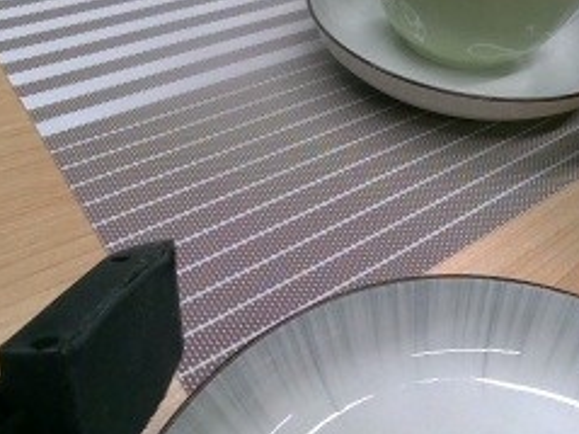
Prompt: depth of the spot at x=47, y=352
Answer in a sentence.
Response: The spot at x=47, y=352 has a depth from the camera of 6.7cm.

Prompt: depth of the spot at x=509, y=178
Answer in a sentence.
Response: The spot at x=509, y=178 has a depth from the camera of 23.8cm.

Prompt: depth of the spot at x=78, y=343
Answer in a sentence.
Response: The spot at x=78, y=343 has a depth from the camera of 6.9cm.

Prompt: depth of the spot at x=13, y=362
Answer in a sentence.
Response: The spot at x=13, y=362 has a depth from the camera of 6.7cm.

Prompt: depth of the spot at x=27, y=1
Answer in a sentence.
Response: The spot at x=27, y=1 has a depth from the camera of 33.2cm.

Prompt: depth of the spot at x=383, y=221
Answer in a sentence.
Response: The spot at x=383, y=221 has a depth from the camera of 21.8cm.

